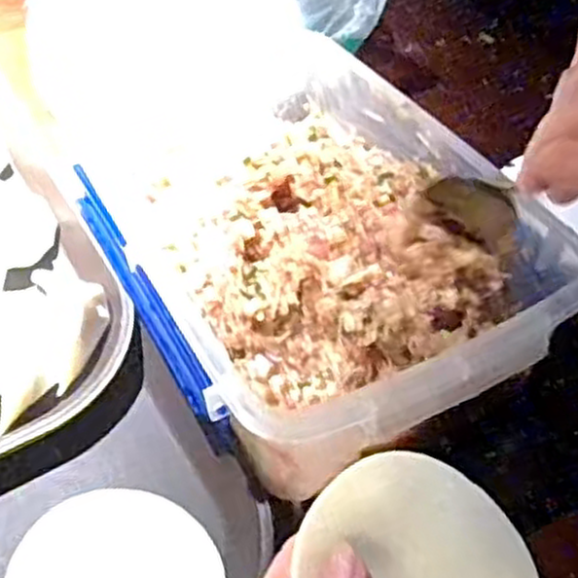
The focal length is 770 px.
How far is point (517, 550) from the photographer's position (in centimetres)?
28.4

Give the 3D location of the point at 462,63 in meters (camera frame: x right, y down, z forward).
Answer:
(0.132, -0.172, 0.590)

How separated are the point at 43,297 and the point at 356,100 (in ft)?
0.700

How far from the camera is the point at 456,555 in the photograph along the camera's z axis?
0.280 metres

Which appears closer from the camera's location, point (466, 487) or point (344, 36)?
point (466, 487)

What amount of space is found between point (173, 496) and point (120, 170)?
204 mm

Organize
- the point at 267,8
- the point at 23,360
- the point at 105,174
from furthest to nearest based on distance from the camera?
the point at 267,8, the point at 105,174, the point at 23,360

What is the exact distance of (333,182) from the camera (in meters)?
0.401

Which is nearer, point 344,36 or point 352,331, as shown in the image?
point 352,331

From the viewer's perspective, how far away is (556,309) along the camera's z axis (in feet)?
1.054

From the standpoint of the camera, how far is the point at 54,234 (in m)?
0.438

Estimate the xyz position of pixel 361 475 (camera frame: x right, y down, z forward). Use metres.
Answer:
(0.025, 0.065, 0.284)

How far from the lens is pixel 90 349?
38.3 cm

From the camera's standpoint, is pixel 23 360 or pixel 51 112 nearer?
pixel 23 360

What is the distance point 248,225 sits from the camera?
370 millimetres

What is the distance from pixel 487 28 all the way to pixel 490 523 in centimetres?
40.5

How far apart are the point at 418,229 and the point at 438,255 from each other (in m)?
0.014

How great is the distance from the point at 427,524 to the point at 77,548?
0.150m

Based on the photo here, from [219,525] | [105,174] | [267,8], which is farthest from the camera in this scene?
[267,8]

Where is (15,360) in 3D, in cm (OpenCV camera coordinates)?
(-13.5, 3.6, 37.4)

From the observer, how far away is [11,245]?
1.416ft

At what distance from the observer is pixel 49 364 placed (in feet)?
1.223

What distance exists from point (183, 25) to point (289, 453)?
342 millimetres
